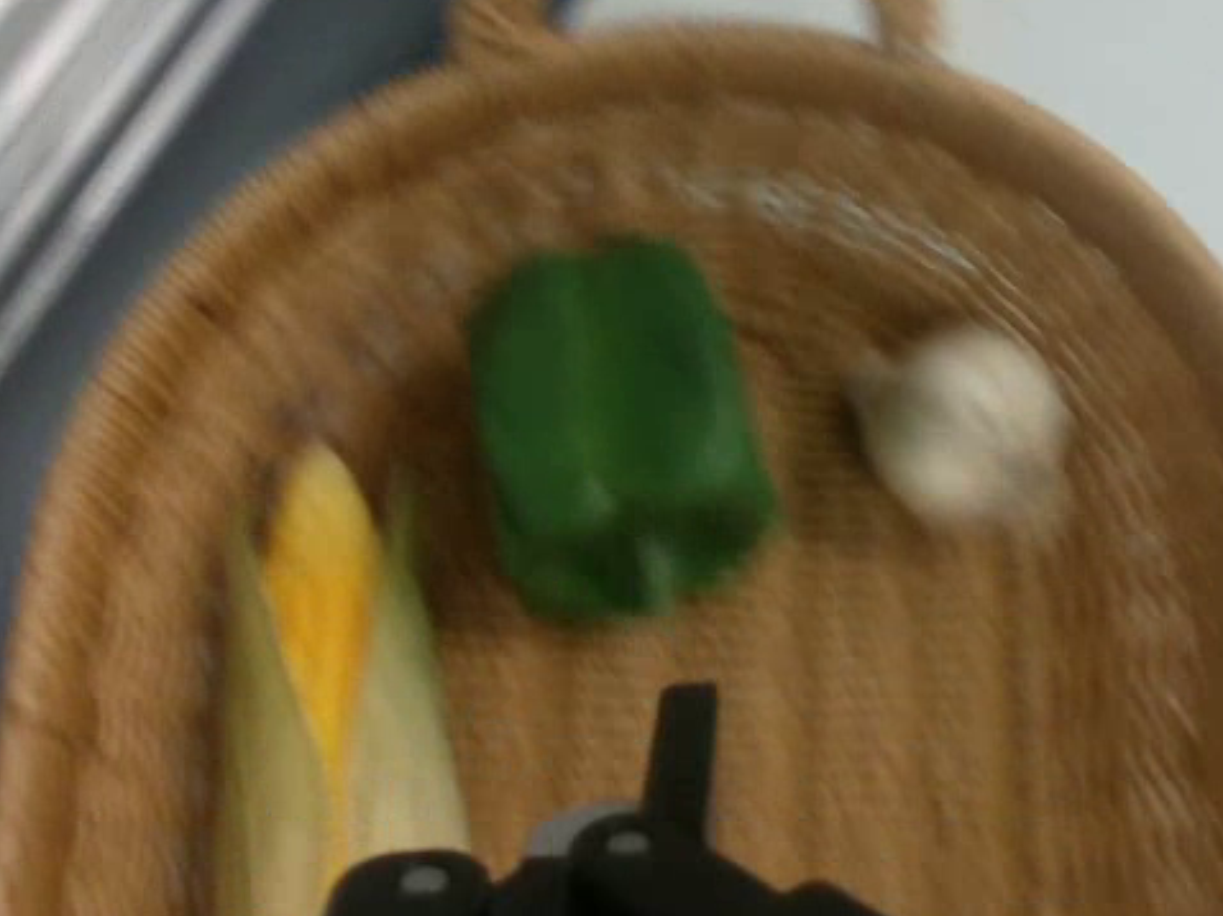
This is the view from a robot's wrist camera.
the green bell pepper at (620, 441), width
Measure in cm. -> 5.7
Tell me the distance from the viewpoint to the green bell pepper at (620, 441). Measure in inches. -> 13.0
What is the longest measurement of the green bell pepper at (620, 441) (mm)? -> 84
